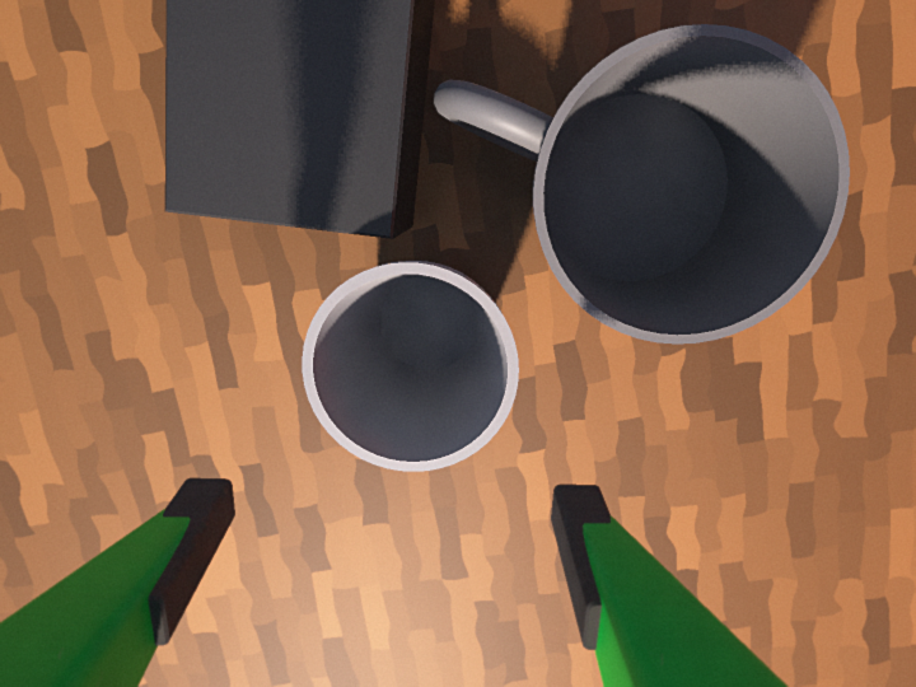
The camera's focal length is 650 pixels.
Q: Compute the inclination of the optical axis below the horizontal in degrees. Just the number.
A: 76
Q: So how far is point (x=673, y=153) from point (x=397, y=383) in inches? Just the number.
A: 4.8
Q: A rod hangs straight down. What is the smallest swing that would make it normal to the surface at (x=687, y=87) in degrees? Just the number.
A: 84
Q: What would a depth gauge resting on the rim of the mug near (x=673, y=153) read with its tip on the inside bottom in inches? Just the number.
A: 2.4
